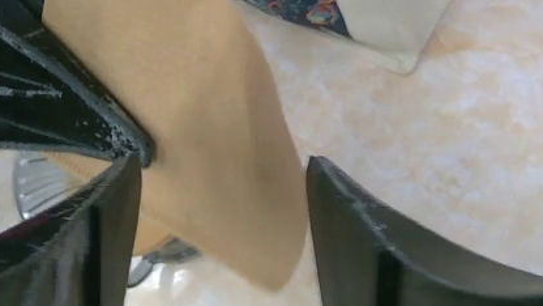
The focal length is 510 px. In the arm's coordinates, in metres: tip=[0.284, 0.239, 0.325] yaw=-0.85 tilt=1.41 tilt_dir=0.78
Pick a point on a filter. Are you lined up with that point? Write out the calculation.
Filter: at (171, 68)
Where the gripper would land if lowered straight down: (238, 183)
Offset right in the picture ~ -0.010 m
Offset up in the picture ~ 0.025 m
Picture right, in the arm's axes = (cos(yaw), sin(yaw)) = (cos(-0.85), sin(-0.85)) = (0.660, -0.751)
Picture up, in the arm's axes = (-sin(yaw), cos(yaw)) = (0.751, 0.660)
Move = offset right * picture right + offset up * picture up = -0.010 * (0.660, -0.751) + 0.025 * (0.751, 0.660) = (0.012, 0.024) m
Goal = tip + move = (0.284, 0.239) + (0.012, 0.024) = (0.296, 0.263) m
Distance to move = sqrt(0.012**2 + 0.024**2) = 0.027 m
Lined up (within 0.02 m)? 0.027 >= 0.02, so no
